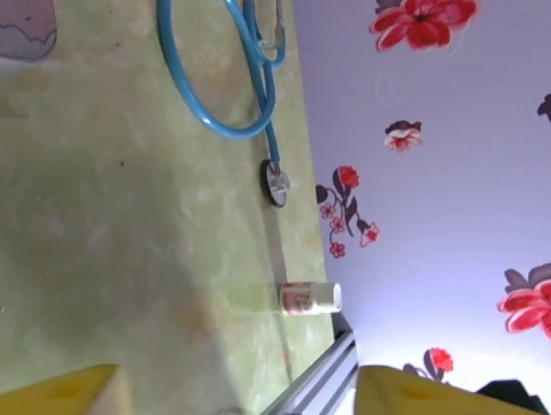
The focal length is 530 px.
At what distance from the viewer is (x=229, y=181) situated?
418 mm

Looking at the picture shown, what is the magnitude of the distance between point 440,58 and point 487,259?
24.1 centimetres

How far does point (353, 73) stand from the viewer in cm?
66.7

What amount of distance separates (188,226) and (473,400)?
29.1 centimetres

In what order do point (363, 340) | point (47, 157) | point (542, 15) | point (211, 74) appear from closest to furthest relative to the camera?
1. point (47, 157)
2. point (211, 74)
3. point (542, 15)
4. point (363, 340)

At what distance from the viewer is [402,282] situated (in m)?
0.67

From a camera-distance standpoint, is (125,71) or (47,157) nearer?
(47,157)

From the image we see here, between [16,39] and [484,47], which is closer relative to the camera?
[16,39]

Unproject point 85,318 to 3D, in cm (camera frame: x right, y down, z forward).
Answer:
(-9.5, 5.5, 25.7)

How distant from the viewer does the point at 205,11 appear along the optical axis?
414mm

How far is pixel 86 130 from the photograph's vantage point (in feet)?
0.89

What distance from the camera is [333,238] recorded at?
693 mm

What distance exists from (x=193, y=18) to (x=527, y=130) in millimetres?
405

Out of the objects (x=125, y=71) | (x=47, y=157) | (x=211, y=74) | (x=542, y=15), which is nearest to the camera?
(x=47, y=157)

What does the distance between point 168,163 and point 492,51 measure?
17.30 inches

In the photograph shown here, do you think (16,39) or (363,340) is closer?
(16,39)

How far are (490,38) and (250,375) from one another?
1.505 ft

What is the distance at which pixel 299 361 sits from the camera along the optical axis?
0.51m

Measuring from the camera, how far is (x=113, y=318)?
0.28 metres

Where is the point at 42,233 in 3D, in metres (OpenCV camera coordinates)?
(-0.109, 0.012, 0.238)

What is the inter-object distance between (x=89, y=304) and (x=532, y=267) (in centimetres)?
52.1

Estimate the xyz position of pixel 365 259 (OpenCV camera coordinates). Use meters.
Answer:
(0.113, 0.066, 0.682)

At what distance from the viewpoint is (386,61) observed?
2.136ft
